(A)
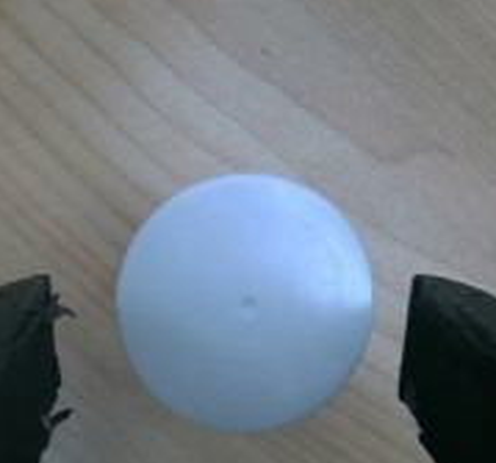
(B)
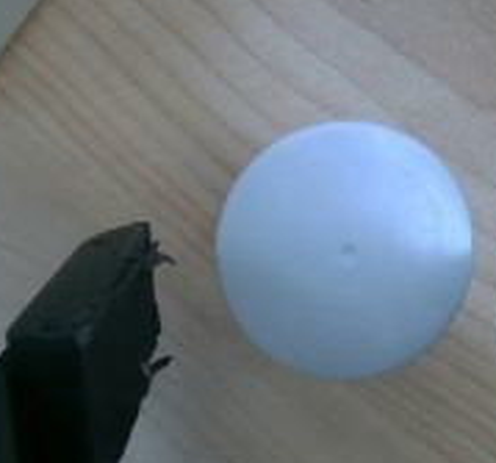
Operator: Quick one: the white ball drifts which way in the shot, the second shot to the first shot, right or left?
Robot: left
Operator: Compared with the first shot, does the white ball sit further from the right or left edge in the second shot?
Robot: left
